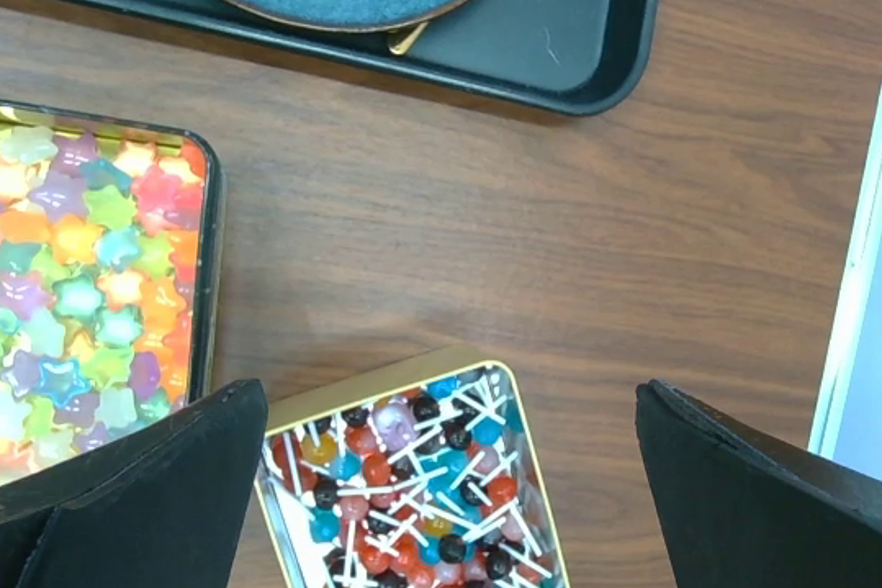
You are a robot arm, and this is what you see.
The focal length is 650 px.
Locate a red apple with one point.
Red apple not found
Give me the depth of the black tray @ (x=604, y=25). Roughly is fine.
325 millimeters
